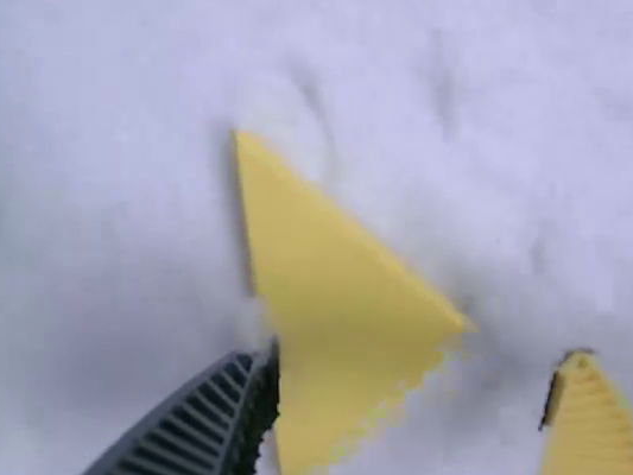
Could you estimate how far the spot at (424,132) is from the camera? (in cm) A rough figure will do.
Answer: 12
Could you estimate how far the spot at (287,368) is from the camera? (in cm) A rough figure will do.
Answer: 13
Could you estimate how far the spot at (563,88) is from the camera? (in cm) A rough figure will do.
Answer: 12
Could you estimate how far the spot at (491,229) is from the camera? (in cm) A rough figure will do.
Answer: 13
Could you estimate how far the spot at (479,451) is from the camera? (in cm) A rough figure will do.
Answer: 15
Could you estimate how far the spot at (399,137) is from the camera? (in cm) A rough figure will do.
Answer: 12
